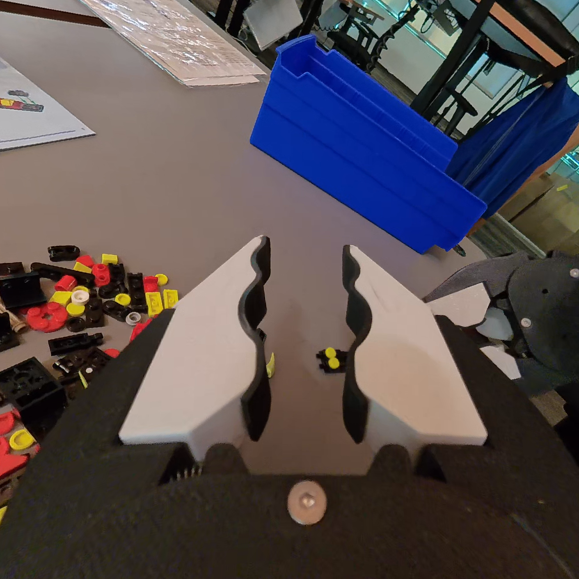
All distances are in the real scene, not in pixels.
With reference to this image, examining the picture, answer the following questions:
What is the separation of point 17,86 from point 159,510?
340mm

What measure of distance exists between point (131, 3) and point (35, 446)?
0.574m

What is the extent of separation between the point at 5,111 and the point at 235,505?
31.4cm

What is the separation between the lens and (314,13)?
3.490 metres

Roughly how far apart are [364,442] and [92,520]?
195 mm

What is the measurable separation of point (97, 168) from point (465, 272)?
0.276 m

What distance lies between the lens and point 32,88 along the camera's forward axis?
0.892 ft

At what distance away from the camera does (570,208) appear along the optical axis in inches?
134.51

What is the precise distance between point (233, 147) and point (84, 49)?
0.169 meters

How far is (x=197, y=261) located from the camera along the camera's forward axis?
0.246 meters

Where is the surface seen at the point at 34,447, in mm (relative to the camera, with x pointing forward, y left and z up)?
(146, 102, -64)

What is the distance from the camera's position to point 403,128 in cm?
50.3

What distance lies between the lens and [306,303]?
0.899 feet

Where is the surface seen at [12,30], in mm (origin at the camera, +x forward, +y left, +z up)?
(305, 243, 231)

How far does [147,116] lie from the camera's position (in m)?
0.325

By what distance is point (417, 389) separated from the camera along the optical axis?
7.1cm

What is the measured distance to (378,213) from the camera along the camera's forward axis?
1.335 feet

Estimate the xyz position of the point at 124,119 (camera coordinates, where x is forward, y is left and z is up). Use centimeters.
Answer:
(30.6, 14.6, 15.5)
